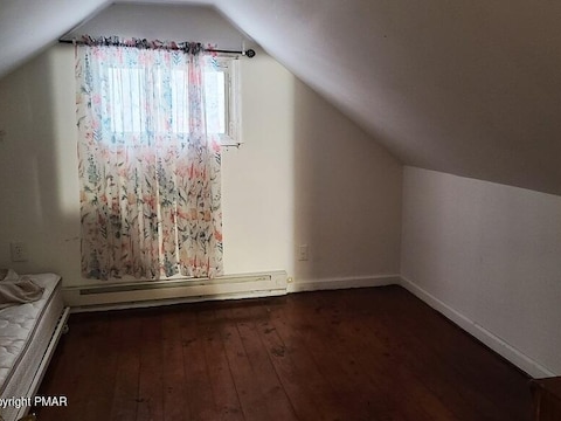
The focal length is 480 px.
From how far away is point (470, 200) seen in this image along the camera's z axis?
9.03 feet

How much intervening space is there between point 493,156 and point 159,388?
1908 mm

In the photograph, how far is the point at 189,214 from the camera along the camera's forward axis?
323 centimetres

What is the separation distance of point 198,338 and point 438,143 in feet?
5.79

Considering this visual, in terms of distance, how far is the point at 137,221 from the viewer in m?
3.15

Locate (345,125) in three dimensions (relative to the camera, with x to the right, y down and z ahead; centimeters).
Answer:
(48, -62, 348)

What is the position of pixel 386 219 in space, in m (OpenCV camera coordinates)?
(0.82, 0.07, 3.65)

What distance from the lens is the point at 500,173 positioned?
7.57ft

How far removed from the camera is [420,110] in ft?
7.27

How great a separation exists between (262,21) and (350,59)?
26.3 inches

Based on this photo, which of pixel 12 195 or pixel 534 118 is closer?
pixel 534 118

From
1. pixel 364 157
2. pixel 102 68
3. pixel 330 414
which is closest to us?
pixel 330 414

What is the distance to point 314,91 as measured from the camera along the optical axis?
11.1ft

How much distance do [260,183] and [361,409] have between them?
70.5 inches

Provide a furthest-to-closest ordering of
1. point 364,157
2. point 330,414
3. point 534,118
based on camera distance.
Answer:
point 364,157 > point 330,414 > point 534,118

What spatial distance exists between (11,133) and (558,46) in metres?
2.99

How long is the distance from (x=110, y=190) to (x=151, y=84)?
2.32 ft

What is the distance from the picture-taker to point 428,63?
1.71 metres

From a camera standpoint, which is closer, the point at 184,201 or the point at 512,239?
the point at 512,239

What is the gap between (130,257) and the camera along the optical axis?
3.18 meters

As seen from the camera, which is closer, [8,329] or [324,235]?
[8,329]

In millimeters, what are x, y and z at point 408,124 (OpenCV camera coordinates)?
(693, -464, 2542)

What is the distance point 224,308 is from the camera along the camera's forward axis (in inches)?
130
